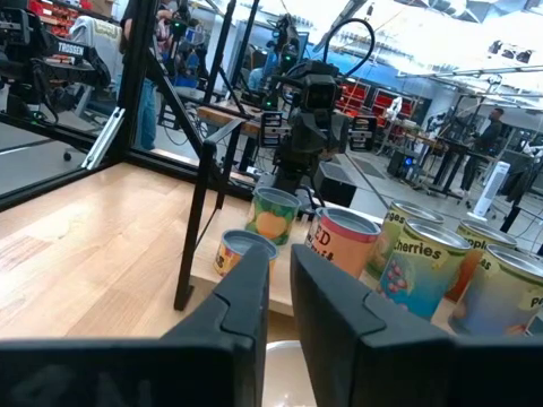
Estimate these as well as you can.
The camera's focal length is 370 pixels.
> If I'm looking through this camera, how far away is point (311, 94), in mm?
~590 millimeters.
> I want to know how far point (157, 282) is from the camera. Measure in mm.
~408 millimeters.
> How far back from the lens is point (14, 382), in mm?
~34 millimeters.
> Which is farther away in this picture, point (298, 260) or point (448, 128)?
Point (448, 128).
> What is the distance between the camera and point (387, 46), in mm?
~4397 millimeters.
